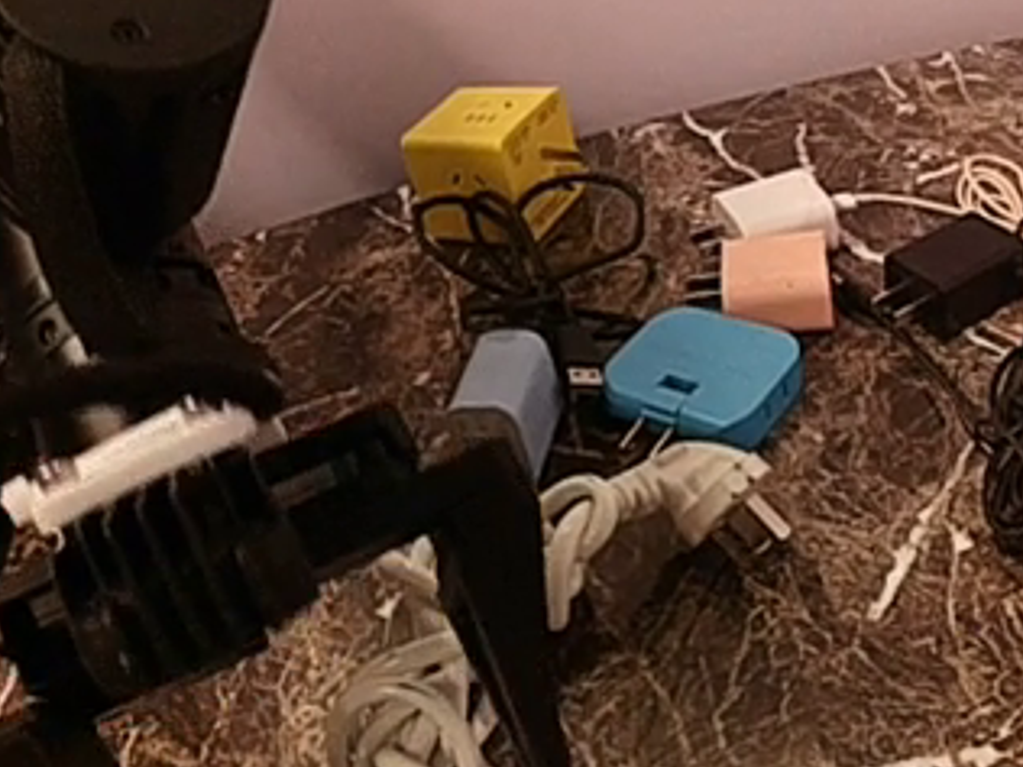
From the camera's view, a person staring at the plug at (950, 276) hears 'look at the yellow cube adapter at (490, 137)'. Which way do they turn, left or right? left
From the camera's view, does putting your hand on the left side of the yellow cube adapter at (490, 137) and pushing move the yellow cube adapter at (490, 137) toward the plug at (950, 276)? yes
